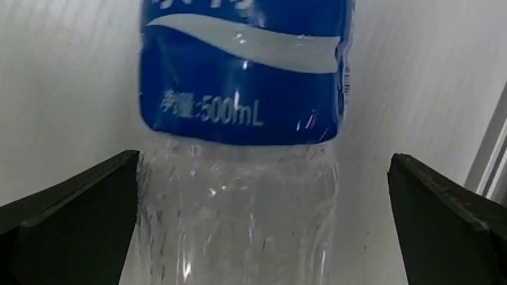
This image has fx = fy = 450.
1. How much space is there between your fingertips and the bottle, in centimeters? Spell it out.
five centimetres
